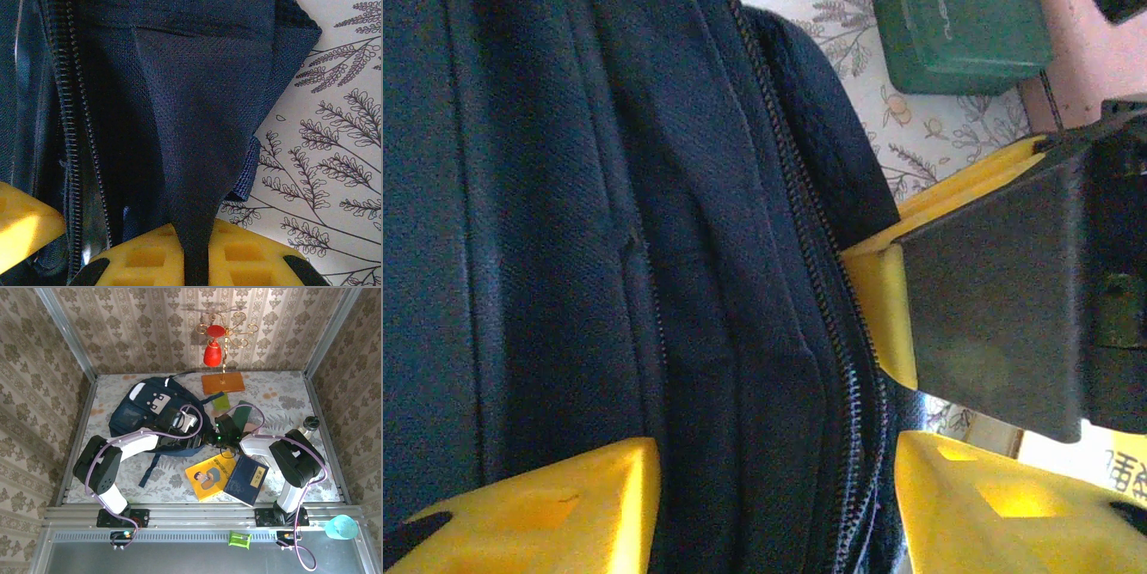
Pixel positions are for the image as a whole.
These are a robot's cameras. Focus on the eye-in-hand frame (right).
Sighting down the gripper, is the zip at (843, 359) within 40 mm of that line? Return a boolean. true
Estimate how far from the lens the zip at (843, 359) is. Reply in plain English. 90 mm.
